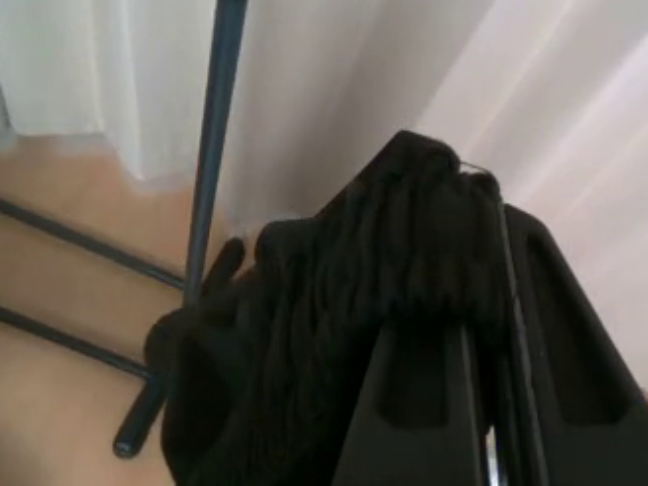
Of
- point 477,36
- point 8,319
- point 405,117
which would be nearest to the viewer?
point 477,36

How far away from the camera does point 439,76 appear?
2.606 ft

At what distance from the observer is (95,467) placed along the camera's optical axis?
1.005 m

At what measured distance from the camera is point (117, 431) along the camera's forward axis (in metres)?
1.036

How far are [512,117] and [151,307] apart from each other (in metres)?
0.677

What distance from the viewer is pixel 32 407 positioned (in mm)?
1027

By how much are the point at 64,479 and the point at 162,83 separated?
59.7cm

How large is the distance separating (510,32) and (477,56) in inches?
1.95

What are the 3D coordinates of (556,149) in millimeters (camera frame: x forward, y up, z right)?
(814, 124, 306)

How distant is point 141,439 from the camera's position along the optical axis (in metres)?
1.018

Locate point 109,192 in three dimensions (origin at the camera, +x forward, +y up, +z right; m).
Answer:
(1.234, 0.090, -0.376)

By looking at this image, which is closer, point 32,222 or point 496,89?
point 496,89

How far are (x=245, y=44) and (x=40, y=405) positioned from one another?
0.619 metres

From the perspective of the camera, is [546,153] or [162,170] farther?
[162,170]

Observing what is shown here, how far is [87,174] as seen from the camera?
4.080 ft

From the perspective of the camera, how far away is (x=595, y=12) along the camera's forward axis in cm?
66.5

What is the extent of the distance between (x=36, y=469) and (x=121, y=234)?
1.322ft

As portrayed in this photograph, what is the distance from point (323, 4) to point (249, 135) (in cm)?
26.7

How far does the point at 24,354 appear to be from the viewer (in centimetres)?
106.4

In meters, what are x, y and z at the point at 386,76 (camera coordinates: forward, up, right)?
(0.876, 0.226, 0.087)

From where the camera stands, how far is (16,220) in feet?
3.832

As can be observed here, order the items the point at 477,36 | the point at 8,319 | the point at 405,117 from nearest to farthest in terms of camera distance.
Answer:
the point at 477,36
the point at 405,117
the point at 8,319
